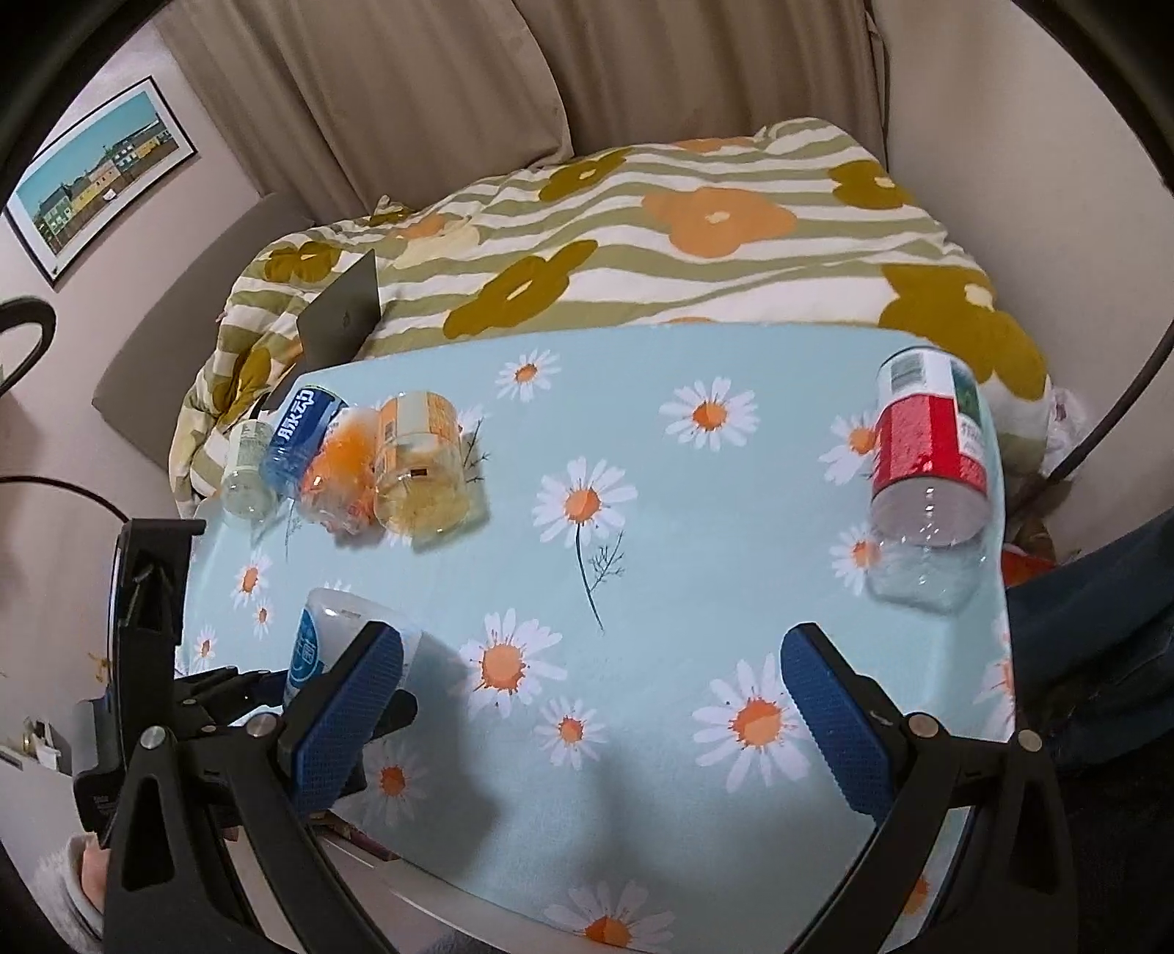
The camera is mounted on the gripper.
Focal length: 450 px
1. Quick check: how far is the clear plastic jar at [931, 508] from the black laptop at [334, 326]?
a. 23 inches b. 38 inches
b. 38 inches
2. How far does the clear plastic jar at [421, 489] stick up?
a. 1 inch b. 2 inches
b. 2 inches
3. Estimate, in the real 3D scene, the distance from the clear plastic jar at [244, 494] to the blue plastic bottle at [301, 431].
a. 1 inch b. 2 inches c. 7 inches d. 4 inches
d. 4 inches
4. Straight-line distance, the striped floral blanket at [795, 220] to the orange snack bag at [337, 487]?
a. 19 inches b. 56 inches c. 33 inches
c. 33 inches
